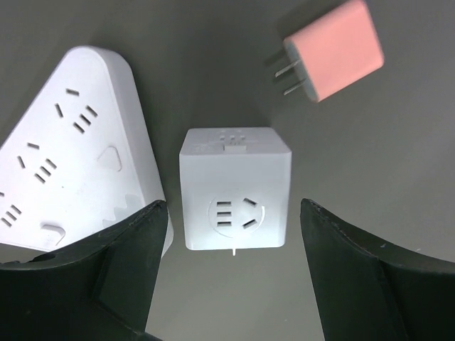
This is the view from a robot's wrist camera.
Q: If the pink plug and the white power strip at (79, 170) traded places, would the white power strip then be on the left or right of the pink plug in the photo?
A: right
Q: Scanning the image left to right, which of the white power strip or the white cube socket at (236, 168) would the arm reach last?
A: the white cube socket
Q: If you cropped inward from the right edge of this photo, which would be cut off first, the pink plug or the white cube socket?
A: the pink plug
